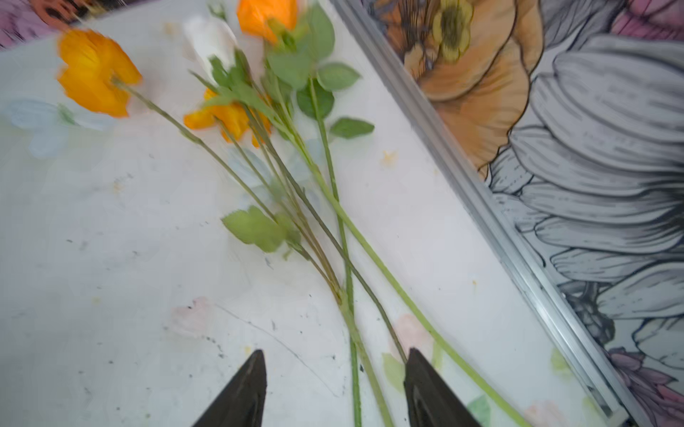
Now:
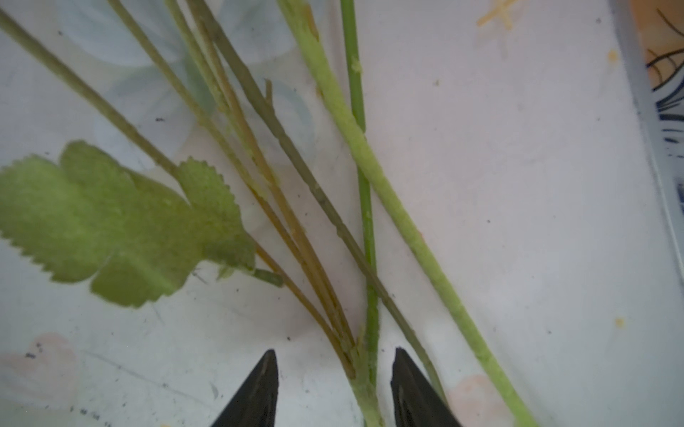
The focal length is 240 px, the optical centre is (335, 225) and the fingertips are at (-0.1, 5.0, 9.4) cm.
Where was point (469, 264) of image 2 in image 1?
[393, 256]
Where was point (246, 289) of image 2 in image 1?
[290, 272]
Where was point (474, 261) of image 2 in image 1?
[395, 254]
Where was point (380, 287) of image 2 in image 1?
[352, 267]
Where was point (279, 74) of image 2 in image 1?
[307, 185]
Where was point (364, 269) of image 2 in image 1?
[344, 257]
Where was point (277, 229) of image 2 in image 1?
[306, 239]
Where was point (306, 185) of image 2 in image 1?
[318, 224]
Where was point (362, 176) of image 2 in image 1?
[340, 219]
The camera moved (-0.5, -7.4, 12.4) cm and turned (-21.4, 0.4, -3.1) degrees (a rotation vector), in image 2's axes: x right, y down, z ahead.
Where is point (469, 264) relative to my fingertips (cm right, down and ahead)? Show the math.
In image 1: (393, 256)
Lens distortion: small
Corrected for the turn = (393, 256) rotated by (21.4, -0.4, 3.1) degrees = (393, 168)
Disparity in y = 168 - 264 = -96 px
Pixels from centre = 168 - 225 = -57 px
Depth = (focal length * move down - pixels from centre * move ahead) / disparity = (240 * (-7.4) - (-57) * 12.4) / (-96) = (-1776 - (-706.8)) / (-96) = -1069.2 / (-96) = 11.1 cm
Right of the camera = (x - centre x) * depth / focal length = (469 - 335) * 11.1 / 240 = 6.2 cm
Down from the camera = (y - centre y) * depth / focal length = (264 - 225) * 11.1 / 240 = 1.8 cm
From the fingertips = (right, down, depth) - fingertips = (6.2, 1.8, 11.1) - (-0.1, 5.0, 9.4) = (6.3, -3.2, 1.7) cm
Between the fingers? no
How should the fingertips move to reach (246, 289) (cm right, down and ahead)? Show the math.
In image 1: (290, 272)
Lens distortion: small
Corrected for the turn = (290, 272) rotated by (21.4, -0.4, 3.1) degrees = (288, 179)
Disparity in y = 179 - 289 = -110 px
Pixels from centre = 179 - 225 = -46 px
Depth = (focal length * move down - pixels from centre * move ahead) / disparity = (240 * (-7.4) - (-46) * 12.4) / (-110) = (-1776 - (-570.4)) / (-110) = -1205.6 / (-110) = 11.0 cm
Right of the camera ~ -4.1 cm
Down from the camera ~ 2.7 cm
From the fingertips = (right, down, depth) - fingertips = (-4.1, 2.7, 11.0) - (-0.1, 5.0, 9.4) = (-4.0, -2.3, 1.6) cm
Between the fingers? no
